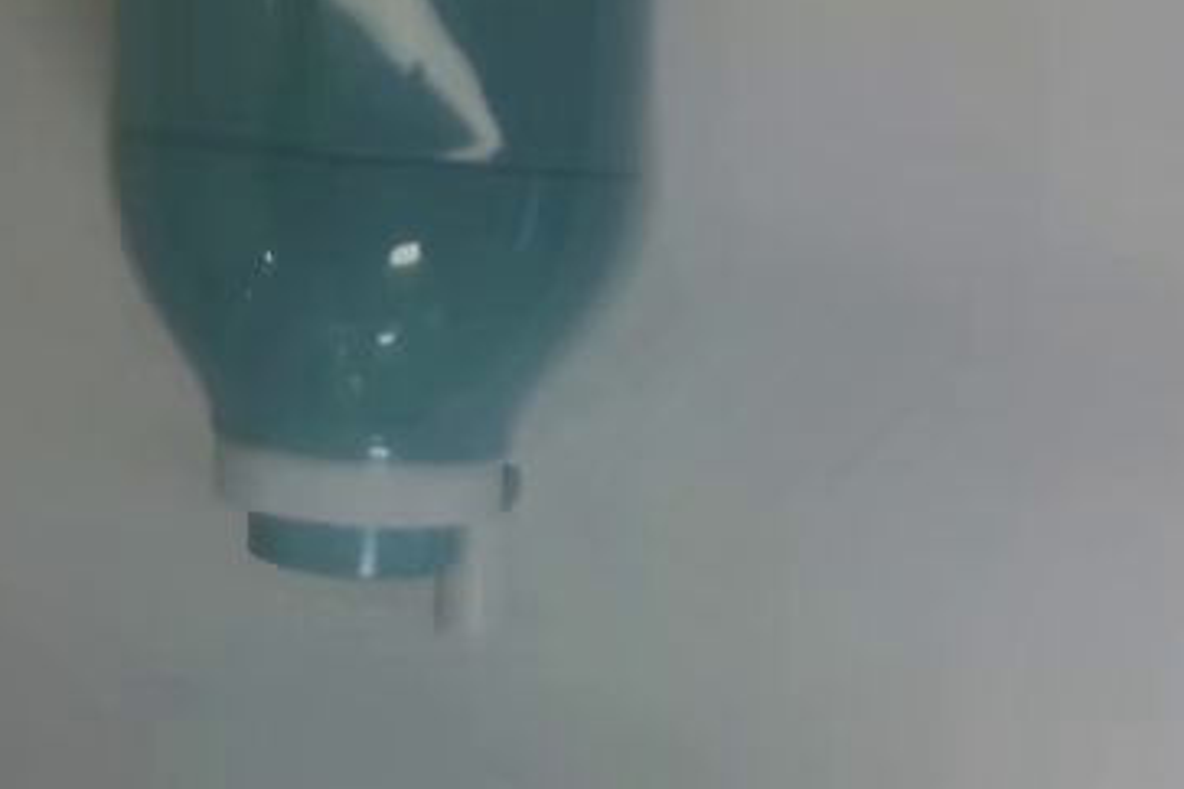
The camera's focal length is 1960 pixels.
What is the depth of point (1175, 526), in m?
0.302
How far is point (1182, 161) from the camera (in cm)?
29.1
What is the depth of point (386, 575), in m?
0.236
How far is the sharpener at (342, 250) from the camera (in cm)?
22.5
